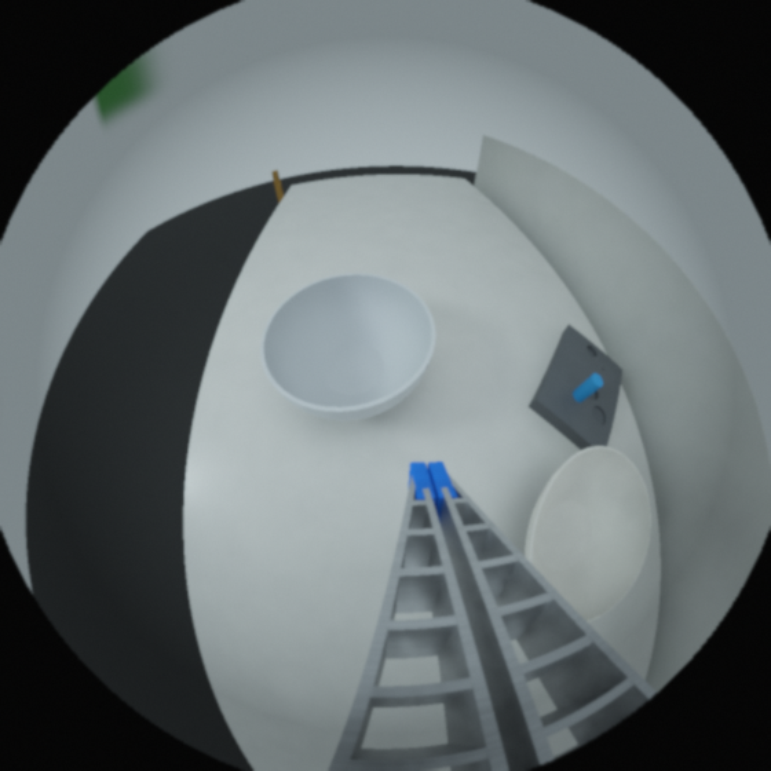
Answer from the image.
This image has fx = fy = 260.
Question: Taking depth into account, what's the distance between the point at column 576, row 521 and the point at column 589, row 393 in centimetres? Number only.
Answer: 16.3

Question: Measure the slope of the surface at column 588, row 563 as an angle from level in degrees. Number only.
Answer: 41

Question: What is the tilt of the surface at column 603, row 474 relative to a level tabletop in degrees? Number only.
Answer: 53

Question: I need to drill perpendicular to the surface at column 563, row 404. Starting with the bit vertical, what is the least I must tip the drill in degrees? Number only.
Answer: 0

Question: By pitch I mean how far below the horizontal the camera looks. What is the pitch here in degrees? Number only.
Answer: 62

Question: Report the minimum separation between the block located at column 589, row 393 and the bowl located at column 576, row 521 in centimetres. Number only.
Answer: 3.8

